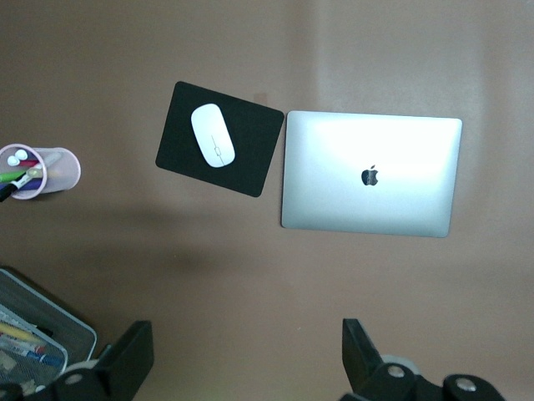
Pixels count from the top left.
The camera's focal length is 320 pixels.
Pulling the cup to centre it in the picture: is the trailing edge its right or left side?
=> left
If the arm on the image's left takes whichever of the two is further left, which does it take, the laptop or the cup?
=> the cup
